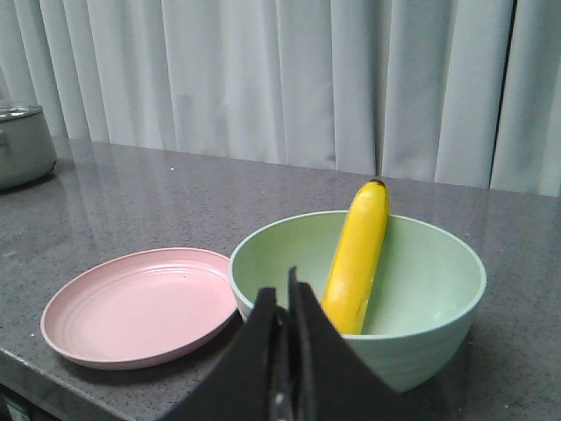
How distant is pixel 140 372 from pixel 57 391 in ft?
0.243

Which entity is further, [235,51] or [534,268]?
[235,51]

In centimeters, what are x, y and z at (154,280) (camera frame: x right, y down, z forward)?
(-14.6, 9.4, 51.4)

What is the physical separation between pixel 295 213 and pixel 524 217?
338 mm

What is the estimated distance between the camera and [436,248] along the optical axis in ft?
1.286

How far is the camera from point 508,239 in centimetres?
58.2

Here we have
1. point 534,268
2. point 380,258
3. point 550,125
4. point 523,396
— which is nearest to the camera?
point 523,396

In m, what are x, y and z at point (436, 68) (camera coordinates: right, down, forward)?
(0.272, -0.225, 0.742)

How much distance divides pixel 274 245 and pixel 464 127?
0.483 meters

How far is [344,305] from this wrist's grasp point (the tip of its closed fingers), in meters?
0.271

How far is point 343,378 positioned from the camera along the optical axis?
0.072m

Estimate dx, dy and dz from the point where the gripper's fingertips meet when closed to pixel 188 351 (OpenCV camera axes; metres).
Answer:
(-0.080, 0.099, 0.261)

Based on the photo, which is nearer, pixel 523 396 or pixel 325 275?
pixel 523 396

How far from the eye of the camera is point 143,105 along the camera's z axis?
1.124 meters

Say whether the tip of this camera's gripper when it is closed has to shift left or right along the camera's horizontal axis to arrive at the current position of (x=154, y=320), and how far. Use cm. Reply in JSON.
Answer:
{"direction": "left", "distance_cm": 12.9}

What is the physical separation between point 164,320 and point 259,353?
1.279 feet

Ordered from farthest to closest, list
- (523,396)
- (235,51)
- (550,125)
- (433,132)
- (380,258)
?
(235,51), (433,132), (550,125), (380,258), (523,396)

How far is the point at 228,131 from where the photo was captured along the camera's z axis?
1004 millimetres

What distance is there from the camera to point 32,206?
788mm

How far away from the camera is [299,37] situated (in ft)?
2.718

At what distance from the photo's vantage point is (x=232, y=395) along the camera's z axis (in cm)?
6.8

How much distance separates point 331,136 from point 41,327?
62.0cm

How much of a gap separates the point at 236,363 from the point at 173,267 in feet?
1.532

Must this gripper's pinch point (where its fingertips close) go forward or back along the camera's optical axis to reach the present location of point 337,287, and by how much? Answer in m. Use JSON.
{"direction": "forward", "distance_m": 0.269}

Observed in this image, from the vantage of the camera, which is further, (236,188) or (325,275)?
(236,188)

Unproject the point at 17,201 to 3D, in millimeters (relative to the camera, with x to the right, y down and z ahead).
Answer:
(-488, 1, 818)

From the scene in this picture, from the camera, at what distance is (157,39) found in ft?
3.324
